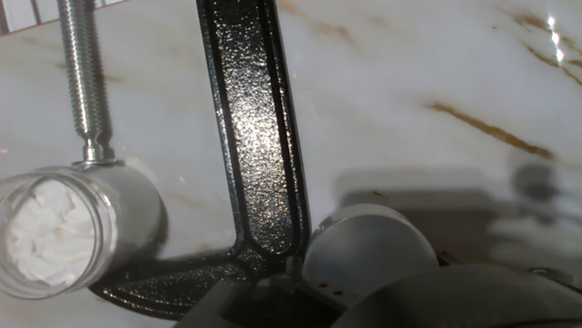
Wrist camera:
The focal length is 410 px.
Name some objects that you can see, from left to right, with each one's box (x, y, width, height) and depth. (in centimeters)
1. glass jar: [0, 164, 163, 136], 22.3 cm
2. metal spring rod: [57, 0, 47, 162], 25.6 cm
3. black metal stand base: [91, 0, 219, 320], 25.4 cm

